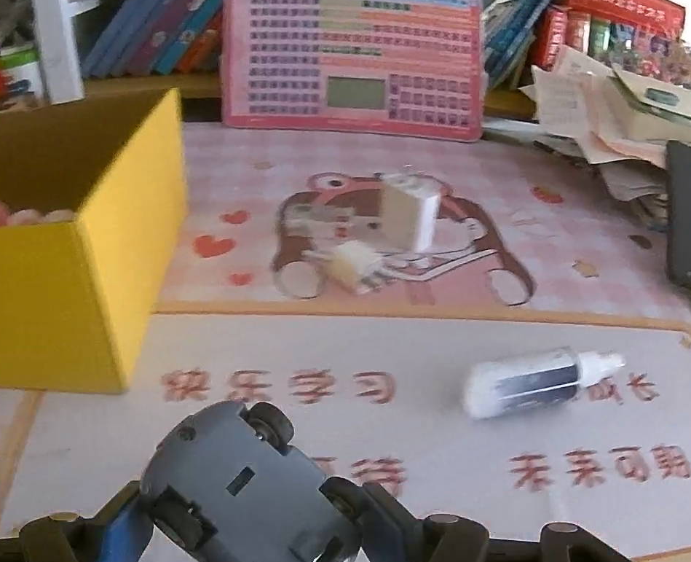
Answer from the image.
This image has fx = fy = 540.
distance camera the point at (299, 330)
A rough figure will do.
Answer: Around 35 centimetres.
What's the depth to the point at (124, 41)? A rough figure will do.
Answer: 66 centimetres from the camera.
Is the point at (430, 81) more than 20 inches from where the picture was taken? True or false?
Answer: True.
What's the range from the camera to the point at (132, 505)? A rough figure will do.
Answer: The camera is 10 centimetres from the point at (132, 505).
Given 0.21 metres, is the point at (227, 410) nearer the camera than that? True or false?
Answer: True.
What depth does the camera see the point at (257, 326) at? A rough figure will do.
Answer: 35 centimetres.
